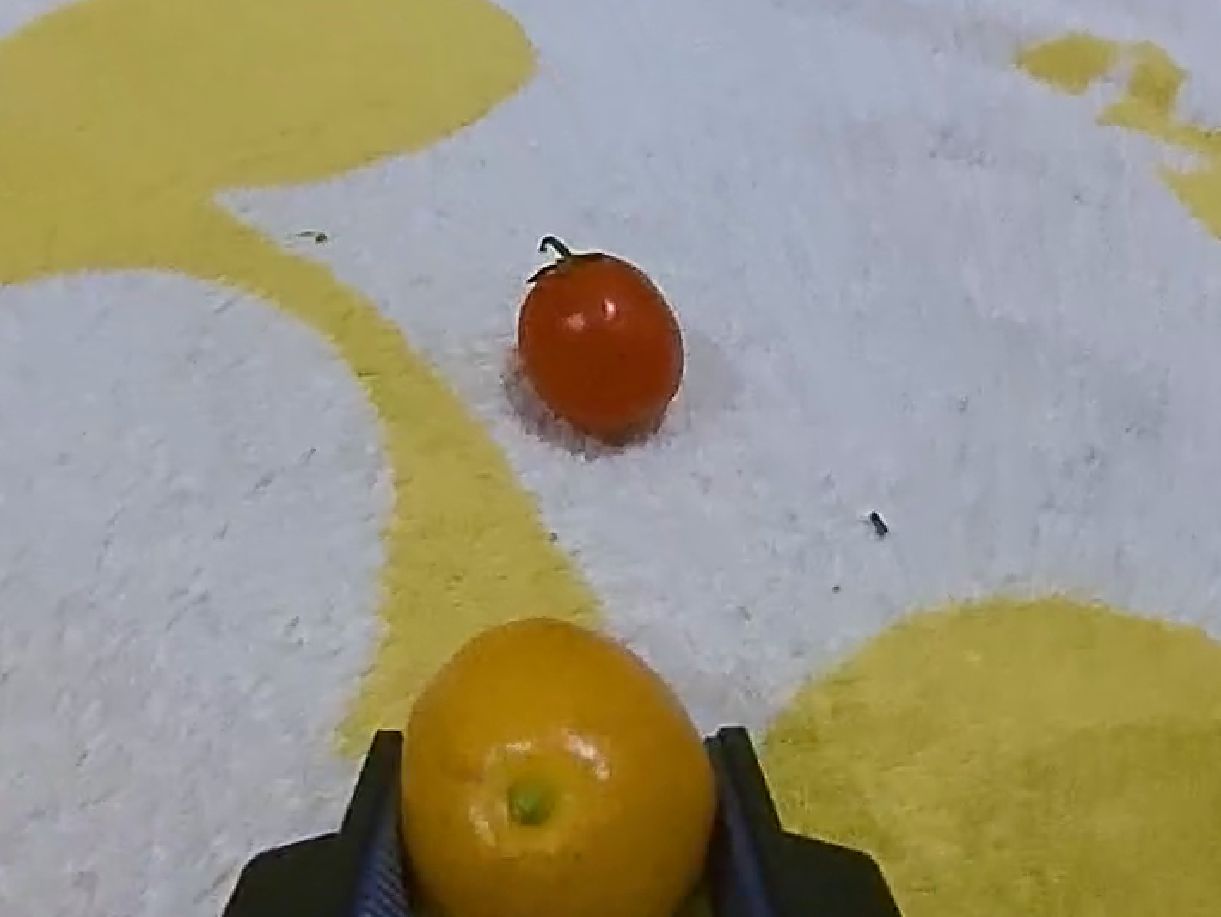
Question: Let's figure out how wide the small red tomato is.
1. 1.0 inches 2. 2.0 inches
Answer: 1.

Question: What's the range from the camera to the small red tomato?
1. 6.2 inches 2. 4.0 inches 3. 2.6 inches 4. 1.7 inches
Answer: 1.

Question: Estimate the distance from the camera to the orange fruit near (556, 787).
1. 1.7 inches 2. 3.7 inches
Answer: 2.

